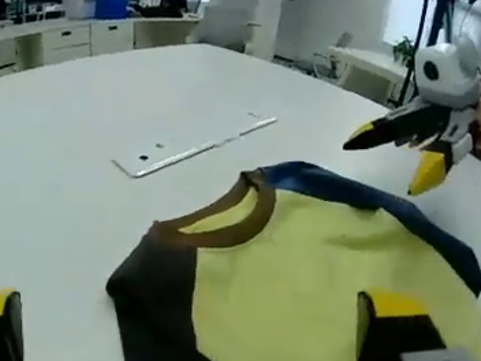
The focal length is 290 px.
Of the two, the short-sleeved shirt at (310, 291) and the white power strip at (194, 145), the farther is the white power strip.
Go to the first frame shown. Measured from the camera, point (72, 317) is 16.0 cm away.
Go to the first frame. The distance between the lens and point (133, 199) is 27.1 cm.
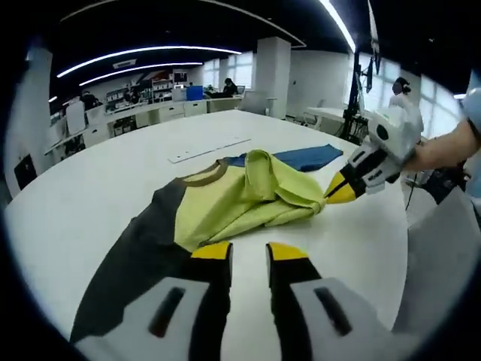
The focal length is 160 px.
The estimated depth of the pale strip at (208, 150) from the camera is 47.0 cm.
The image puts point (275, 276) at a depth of 7.6 cm.
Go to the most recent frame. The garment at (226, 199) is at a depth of 25.8 cm.
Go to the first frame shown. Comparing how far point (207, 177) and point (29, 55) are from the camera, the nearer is point (207, 177).
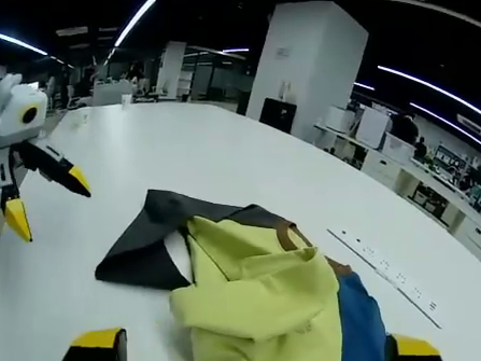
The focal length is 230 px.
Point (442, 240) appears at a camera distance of 49.5 cm.
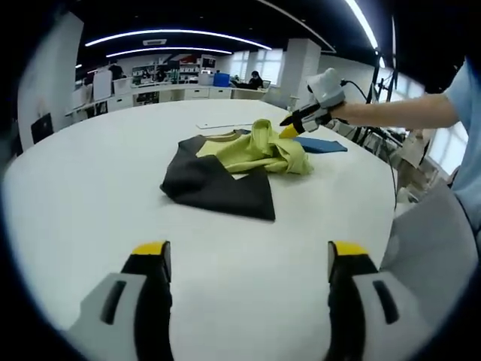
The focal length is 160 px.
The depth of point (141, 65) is 388.2 cm.
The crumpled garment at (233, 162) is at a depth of 31.7 cm.
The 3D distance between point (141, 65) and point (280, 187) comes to 698.5 cm.
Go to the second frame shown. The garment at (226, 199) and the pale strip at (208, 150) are 25.8 cm apart.
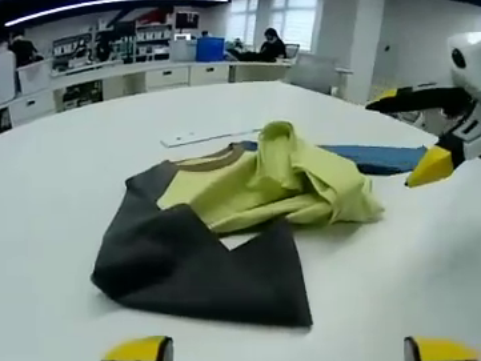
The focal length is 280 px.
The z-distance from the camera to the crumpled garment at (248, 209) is 30.3 cm.
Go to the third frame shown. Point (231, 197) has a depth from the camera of 43.1 cm.
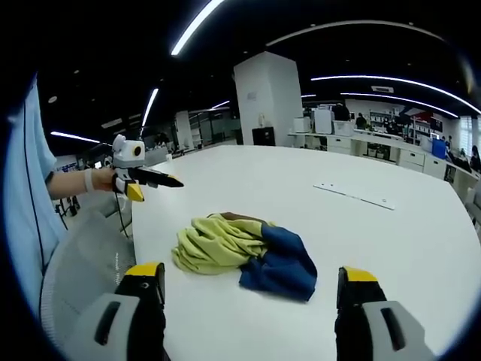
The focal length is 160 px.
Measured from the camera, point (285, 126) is 276.2 cm away.
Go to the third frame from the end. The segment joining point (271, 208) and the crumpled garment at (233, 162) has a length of 13.0 cm.
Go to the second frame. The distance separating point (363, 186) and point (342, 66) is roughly 500.0 cm.
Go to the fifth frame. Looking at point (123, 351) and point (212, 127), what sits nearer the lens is point (123, 351).
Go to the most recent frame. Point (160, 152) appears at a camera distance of 218.8 cm.
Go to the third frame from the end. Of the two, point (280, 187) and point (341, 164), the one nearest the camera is point (280, 187).
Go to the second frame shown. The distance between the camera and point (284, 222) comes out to 25.3 cm.
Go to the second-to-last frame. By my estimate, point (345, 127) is 64.5 cm from the camera.
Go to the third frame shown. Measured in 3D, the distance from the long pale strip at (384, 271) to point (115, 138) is 80.1 cm.
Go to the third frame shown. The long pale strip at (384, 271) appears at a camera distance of 30.8 cm.
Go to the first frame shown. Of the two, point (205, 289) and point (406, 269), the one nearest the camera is point (205, 289).
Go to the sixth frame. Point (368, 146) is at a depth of 352.7 cm.
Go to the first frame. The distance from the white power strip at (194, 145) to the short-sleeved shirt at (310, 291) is 24.0 cm.
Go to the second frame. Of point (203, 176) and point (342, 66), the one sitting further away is point (342, 66).
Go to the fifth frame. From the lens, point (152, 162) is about 43.6 cm away.
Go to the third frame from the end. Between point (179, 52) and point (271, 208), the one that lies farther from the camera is point (179, 52).
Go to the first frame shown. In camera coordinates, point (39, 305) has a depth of 15.7 cm.
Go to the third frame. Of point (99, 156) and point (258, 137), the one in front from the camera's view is point (99, 156).
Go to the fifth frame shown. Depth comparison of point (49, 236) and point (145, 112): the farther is point (145, 112).
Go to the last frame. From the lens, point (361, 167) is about 62.0 cm away.
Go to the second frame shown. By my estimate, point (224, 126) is 72.0 cm from the camera.
